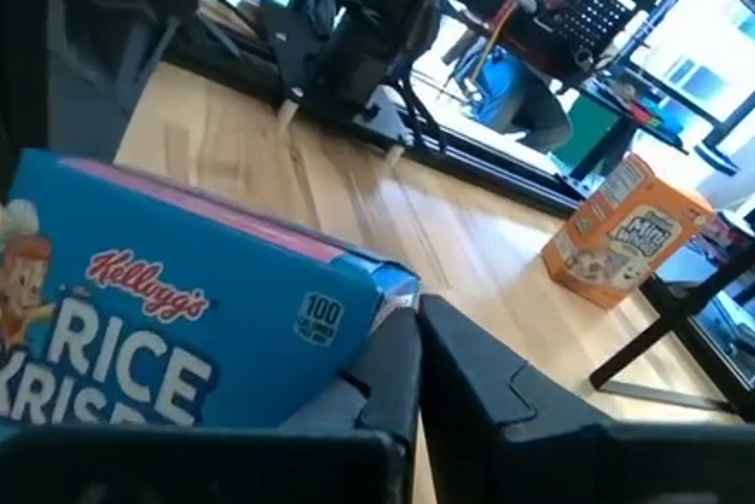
Operator: If you kept only the pixel columns with index below width / 2, would the part of the blue box near (172,310) still be visible?
Robot: Yes.
Operator: Where should a robot be, right or left of the orange box near (638,220), to pull it away from the side edge of the picture it's nearest?
Robot: Left.
